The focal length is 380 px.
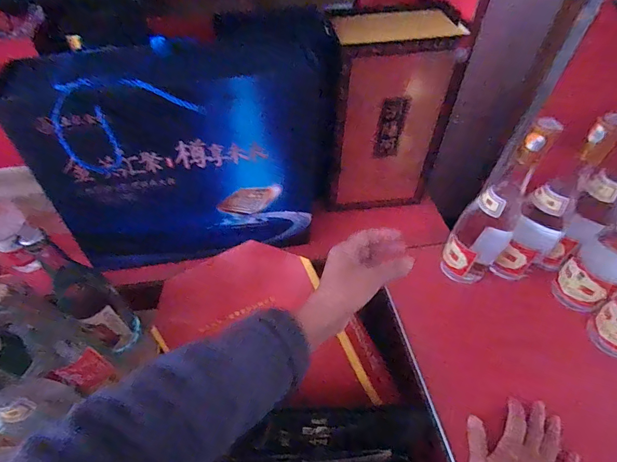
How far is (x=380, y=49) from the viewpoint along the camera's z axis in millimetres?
522

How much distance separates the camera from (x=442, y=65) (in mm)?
547

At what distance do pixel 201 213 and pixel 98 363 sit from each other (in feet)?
0.833

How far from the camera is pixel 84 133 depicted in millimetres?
433

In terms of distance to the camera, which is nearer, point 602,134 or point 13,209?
point 602,134

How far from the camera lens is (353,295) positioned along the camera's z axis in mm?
367

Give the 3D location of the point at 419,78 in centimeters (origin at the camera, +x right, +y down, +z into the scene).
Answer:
(15.5, -21.6, 55.8)

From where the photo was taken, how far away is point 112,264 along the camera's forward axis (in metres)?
0.620

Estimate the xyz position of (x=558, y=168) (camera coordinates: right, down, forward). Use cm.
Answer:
(32.9, -8.2, 53.7)

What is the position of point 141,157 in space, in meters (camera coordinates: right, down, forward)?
(-0.221, -0.096, 0.479)

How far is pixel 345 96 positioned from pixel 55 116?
375 millimetres

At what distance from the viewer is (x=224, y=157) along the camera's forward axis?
1.649ft

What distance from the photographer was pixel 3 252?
0.566 meters

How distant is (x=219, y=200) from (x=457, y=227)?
35.9 cm

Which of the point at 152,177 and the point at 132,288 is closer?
the point at 152,177

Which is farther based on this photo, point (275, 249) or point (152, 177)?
point (275, 249)

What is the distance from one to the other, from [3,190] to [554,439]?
2.730ft

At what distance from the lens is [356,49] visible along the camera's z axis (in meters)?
0.517

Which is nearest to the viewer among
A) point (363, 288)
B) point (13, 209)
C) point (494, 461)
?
point (363, 288)

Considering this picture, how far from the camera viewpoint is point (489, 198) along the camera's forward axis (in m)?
0.525

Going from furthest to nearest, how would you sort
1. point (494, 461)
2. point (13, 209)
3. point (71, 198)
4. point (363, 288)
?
point (13, 209)
point (71, 198)
point (494, 461)
point (363, 288)

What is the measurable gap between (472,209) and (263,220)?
310mm

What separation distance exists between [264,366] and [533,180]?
459mm
